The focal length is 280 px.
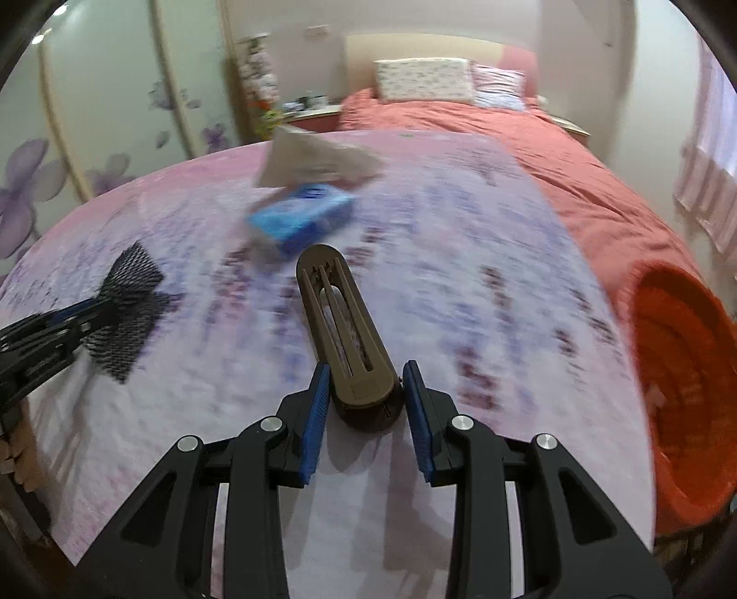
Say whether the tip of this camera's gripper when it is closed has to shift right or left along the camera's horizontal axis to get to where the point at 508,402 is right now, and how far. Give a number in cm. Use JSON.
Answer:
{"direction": "right", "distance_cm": 6.8}

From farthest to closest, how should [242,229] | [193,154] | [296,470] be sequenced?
[193,154], [242,229], [296,470]

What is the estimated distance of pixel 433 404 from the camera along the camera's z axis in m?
0.083

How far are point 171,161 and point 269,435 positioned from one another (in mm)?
1671

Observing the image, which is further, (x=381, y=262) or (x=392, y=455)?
(x=381, y=262)

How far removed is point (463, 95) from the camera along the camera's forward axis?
4.925 ft

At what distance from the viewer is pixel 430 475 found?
0.062m

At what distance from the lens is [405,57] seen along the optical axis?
4.742 feet

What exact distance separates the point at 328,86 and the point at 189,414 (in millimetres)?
2312

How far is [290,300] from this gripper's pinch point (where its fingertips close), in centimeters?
7.6

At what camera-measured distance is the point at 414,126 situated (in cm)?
119.7

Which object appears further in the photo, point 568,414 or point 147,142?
point 147,142

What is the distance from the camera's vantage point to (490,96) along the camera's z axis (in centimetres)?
149.1

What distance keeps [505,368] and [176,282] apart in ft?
0.793

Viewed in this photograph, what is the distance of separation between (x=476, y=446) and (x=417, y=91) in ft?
6.714

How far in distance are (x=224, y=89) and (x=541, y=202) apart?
225.3 centimetres

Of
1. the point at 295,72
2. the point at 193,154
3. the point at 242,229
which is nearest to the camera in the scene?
the point at 242,229

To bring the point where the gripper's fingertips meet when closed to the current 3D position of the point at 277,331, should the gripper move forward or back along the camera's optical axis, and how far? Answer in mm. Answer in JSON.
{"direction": "forward", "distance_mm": 29}

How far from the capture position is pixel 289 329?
159mm

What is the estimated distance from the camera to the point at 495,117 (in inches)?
53.13

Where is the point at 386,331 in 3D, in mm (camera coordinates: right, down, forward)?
(10, 17, 154)

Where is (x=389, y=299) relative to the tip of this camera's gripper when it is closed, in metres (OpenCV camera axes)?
(0.012, -0.037, 0.039)

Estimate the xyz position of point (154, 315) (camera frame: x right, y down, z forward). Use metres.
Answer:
(-0.162, 0.011, 0.171)

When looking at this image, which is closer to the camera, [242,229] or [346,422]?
[346,422]

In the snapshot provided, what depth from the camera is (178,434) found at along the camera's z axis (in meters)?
0.117

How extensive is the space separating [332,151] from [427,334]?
0.590ft

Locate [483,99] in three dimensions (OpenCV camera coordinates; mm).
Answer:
(810, -1401, 1502)
